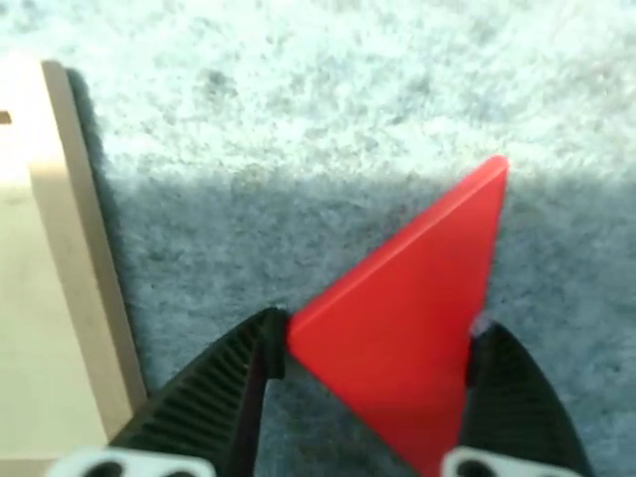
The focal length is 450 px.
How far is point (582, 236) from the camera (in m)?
0.108
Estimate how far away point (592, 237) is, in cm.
10.8
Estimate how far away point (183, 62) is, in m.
0.099
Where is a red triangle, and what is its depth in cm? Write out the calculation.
Location: (383, 337)
Endpoints: (328, 289), (473, 318)
Size in the image = √((473 − 328)² + (318 − 289)²) = 148 px
Physical size ≈ 3.6 cm
Distance from the camera = focal length × physical size ÷ size in the image = 450 × 3.6 ÷ 148 = 10.9 cm
